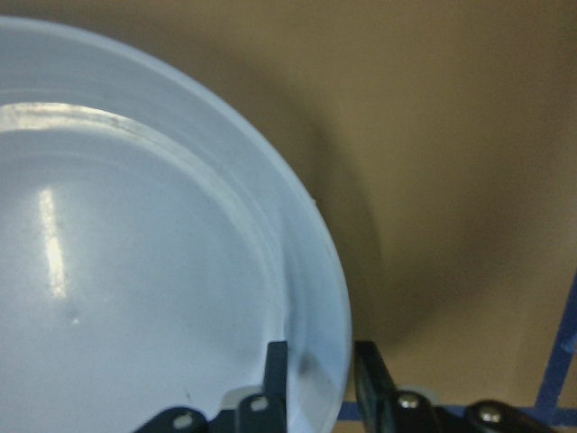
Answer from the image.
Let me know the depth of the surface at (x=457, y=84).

I'd estimate 0.139 metres.

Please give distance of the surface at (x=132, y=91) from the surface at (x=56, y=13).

~0.036 metres

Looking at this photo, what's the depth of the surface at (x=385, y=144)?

Its depth is about 0.145 metres.

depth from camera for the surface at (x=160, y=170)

Looks like 0.141 metres.

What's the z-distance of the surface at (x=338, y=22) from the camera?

Looks like 0.133 metres.

